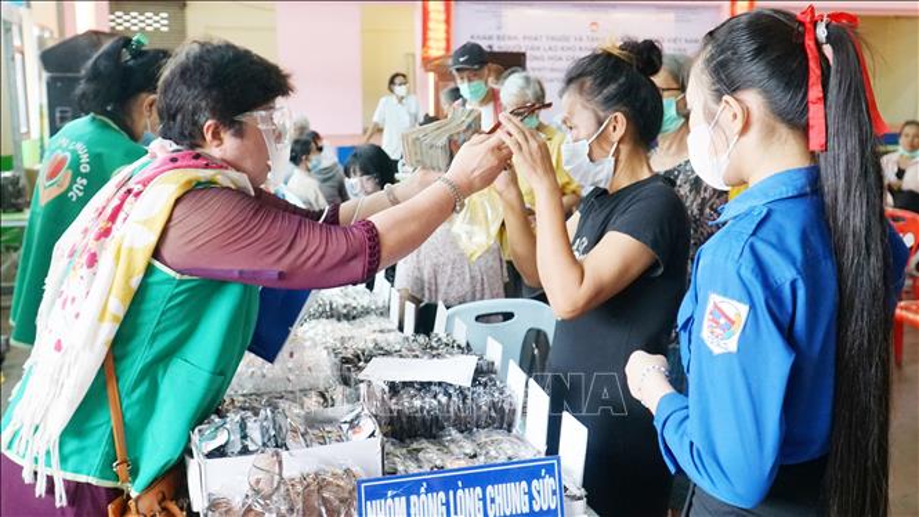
Q: How far does the camera sit from the blue uniform shirt? Use a full sentence.
A: Seen from the camera, the blue uniform shirt lies at a depth of 6.2 feet.
Q: So how far is the white face mask at column 705, row 155 from the blue uniform shirt at column 759, row 343? Use a full sentence.
A: The distance separating the white face mask at column 705, row 155 and the blue uniform shirt at column 759, row 343 is roughly 1.2 feet.
Q: Which has the lower depth value, the white face mask at column 705, row 155 or the clear face shield? Use a full sentence.
A: Of the white face mask at column 705, row 155 and the clear face shield, the lower depth value goes to the white face mask.
Q: What is the distance between the camera and the sunglasses at column 521, row 114? Use a full sentence.
A: The distance between the lens and the sunglasses at column 521, row 114 is 8.6 feet.
Q: Distance from camera: which is greater, the surface at column 561, row 394 or the yellow plastic bag? Use a full sentence.
A: Of the surface at column 561, row 394 and the yellow plastic bag, the more remote from the camera is the yellow plastic bag.
Q: Estimate how far from the lens the surface at column 102, row 231 is. Use a full sentence.
A: The camera sees the surface at column 102, row 231 at a depth of 7.2 feet.
